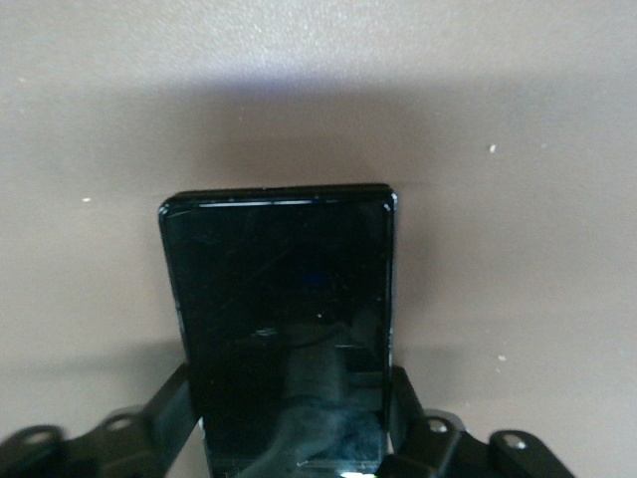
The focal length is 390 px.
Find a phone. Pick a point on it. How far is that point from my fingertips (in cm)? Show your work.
Where the fingertips would meet: at (295, 380), depth ≈ 16.4 cm
Phone: at (282, 271), depth ≈ 11.6 cm
Ahead = object depth - fingertip depth = 11.6 - 16.4 = -4.8 cm
Right of the fingertips ≈ -0.1 cm
Down from the fingertips ≈ -5.0 cm
Distance = √(ahead² + right² + down²) = √((-4.8)² + (-0.1)² + (-5.0)²) = 6.9 cm
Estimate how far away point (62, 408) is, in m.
0.15
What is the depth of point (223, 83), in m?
0.11
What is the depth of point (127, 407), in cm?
15.1
